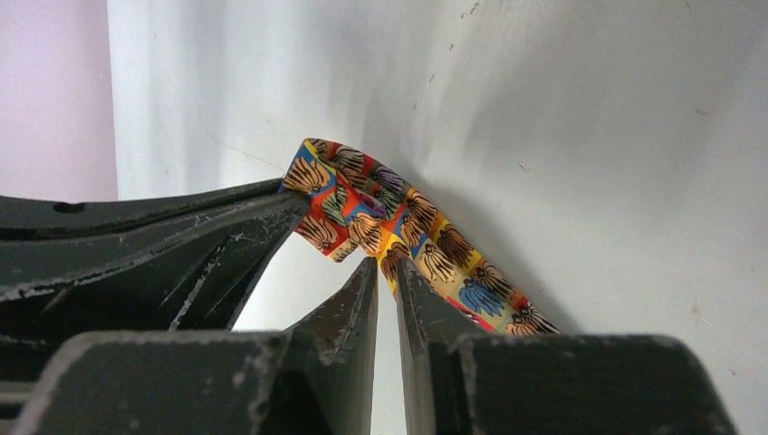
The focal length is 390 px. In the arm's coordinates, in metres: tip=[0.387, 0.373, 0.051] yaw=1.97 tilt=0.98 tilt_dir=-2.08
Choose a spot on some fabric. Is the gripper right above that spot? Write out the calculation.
Fabric: pixel (371, 213)
Where the gripper would land: (426, 251)
Gap right in the picture ≈ -0.019 m
Gap up in the picture ≈ 0.017 m
Picture right, in the arm's axes = (cos(yaw), sin(yaw)) = (cos(1.97), sin(1.97)) = (-0.389, 0.921)
Picture up, in the arm's axes = (-sin(yaw), cos(yaw)) = (-0.921, -0.389)
Move = gap right × picture right + gap up × picture up = -0.019 × (-0.389, 0.921) + 0.017 × (-0.921, -0.389) = (-0.008, -0.024) m
Target = tip + move = (0.387, 0.373) + (-0.008, -0.024) = (0.379, 0.349) m
Distance to move = √((-0.008)² + (-0.024)²) = 0.025 m
Lined up (within 0.02 m)? 0.025 ≥ 0.02, so no
